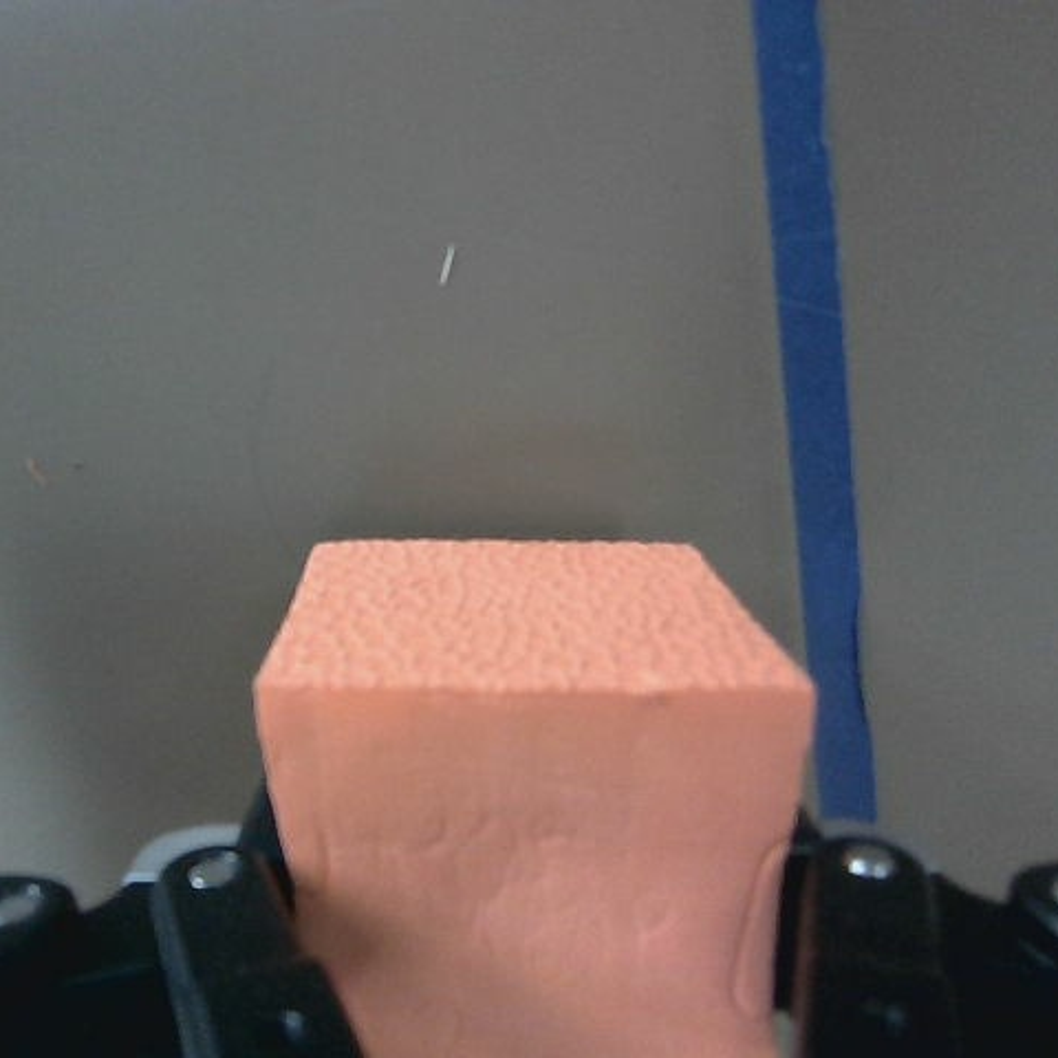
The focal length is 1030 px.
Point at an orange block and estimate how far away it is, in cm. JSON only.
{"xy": [534, 748], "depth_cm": 10.6}
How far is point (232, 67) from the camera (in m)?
0.158
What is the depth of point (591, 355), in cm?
16.6
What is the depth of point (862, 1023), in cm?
7.9
